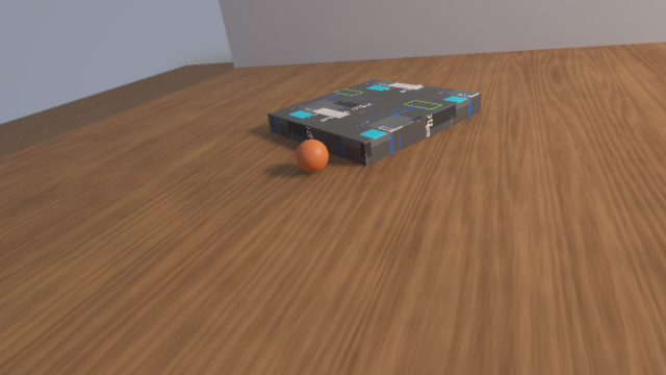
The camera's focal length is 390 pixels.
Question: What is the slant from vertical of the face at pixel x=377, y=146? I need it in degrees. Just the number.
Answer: 0

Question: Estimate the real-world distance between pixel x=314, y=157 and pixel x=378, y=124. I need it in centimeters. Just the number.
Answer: 10.0

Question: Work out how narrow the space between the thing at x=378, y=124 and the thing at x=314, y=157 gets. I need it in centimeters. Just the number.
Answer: 2.4

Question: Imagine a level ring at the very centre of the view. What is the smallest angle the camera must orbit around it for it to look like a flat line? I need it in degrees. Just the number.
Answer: 27

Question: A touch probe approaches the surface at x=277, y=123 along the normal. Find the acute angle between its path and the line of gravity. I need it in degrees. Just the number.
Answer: 89

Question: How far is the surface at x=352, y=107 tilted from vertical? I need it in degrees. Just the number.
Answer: 90

